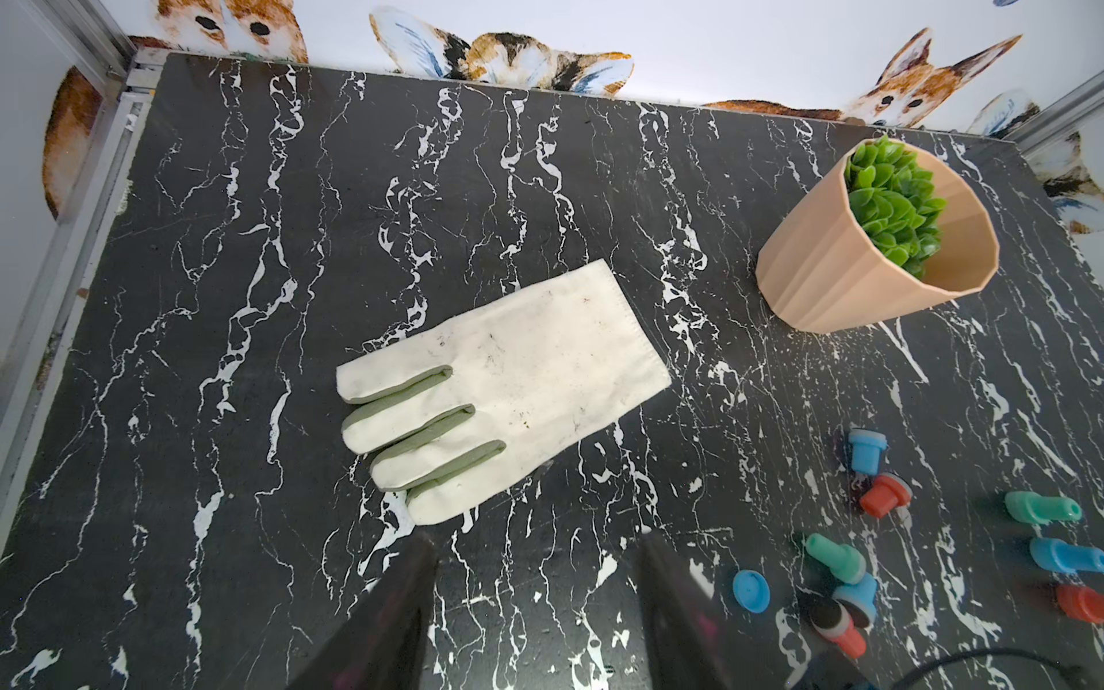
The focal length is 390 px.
How much is the width of the green succulent, in centimeters?
About 6.0 cm
How much is the width of the white glove, in centimeters?
About 13.4 cm
The white glove and the green succulent: which is the larger item?
The white glove
How far away from the viewer does the red cap near 891,494 sit, in centimeters?
About 32.8 cm
What's the distance to the green succulent from the camera position, in centimeters?
About 29.3 cm
